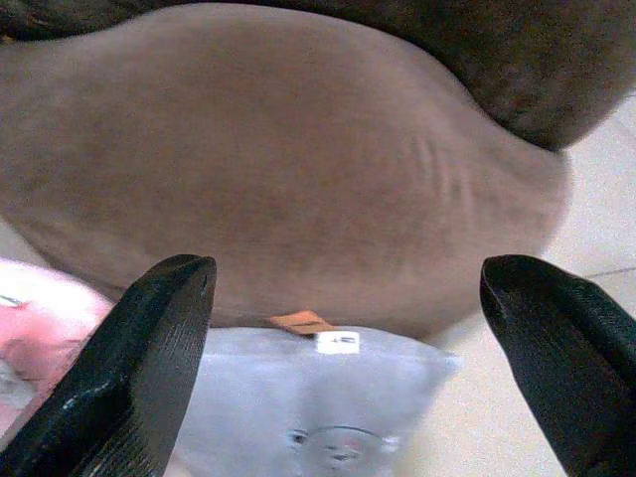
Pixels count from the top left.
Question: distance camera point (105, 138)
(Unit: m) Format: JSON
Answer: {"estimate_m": 0.413}

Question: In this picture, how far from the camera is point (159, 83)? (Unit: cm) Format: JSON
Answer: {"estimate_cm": 46.4}

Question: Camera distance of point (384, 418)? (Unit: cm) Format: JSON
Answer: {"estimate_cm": 33.5}

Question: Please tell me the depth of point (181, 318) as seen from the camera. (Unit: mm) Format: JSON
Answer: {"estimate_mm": 79}

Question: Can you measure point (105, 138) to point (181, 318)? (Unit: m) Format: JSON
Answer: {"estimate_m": 0.400}

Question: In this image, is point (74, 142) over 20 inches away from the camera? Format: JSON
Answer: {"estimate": false}

